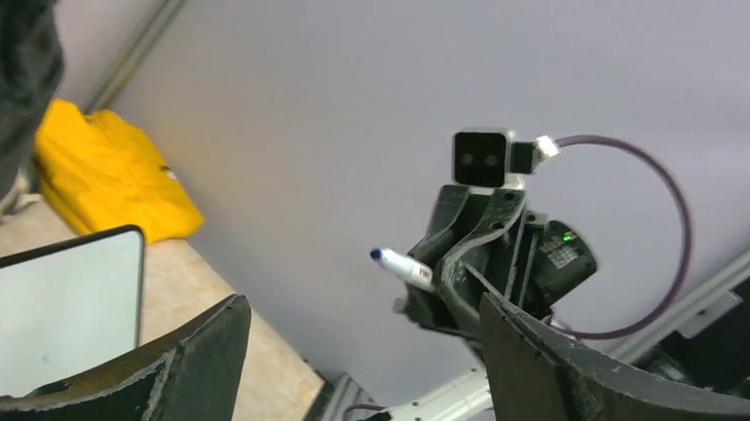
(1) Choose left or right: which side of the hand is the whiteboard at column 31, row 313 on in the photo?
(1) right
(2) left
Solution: 2
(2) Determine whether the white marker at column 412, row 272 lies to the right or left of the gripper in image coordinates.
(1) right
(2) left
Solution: 1
